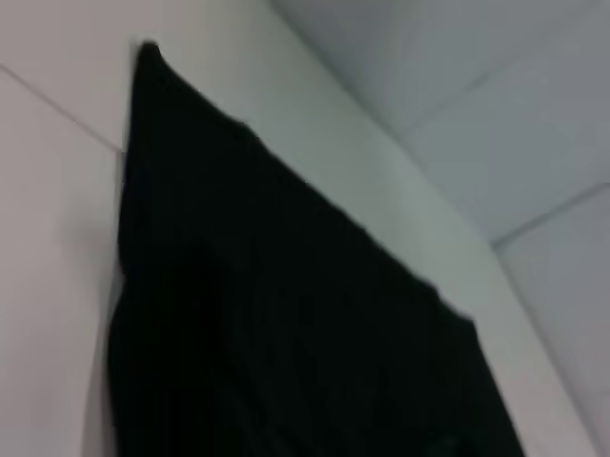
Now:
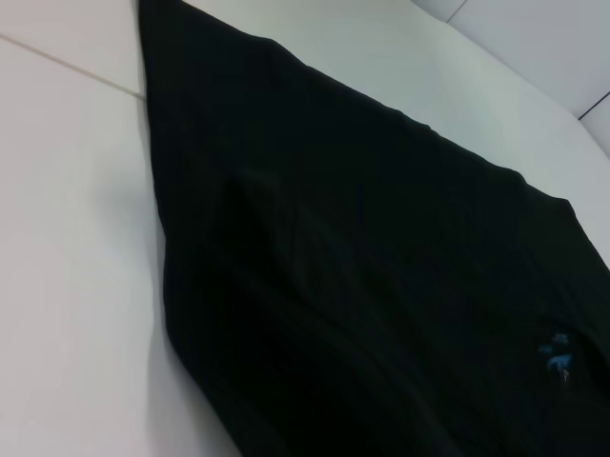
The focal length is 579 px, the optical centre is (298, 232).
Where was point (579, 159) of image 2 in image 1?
[488, 286]
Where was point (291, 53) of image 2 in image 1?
[258, 139]
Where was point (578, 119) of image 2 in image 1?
[492, 249]
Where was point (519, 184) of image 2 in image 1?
[433, 298]
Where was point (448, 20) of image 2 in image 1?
[398, 139]
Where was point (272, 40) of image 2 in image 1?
[244, 124]
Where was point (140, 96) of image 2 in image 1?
[121, 152]
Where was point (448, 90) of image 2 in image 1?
[386, 200]
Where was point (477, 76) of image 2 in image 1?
[413, 193]
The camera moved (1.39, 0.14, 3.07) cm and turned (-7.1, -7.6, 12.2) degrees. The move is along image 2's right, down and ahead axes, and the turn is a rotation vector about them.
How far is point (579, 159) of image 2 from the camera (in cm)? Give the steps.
Match in image 1: (488, 286)
Lens distortion: small
Without the rotation = (488, 286) rotated by (7.1, 7.6, -12.2) degrees = (577, 163)
Parallax in y = 163 − 159 = 4 px, too small to triangulate
Depth ≈ 90.0 cm
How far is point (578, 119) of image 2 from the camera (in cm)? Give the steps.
Match in image 1: (492, 249)
Lens distortion: small
Without the rotation = (492, 249) rotated by (7.1, 7.6, -12.2) degrees = (575, 124)
Parallax in y = 124 − 119 = 5 px, too small to triangulate
Depth ≈ 112.0 cm
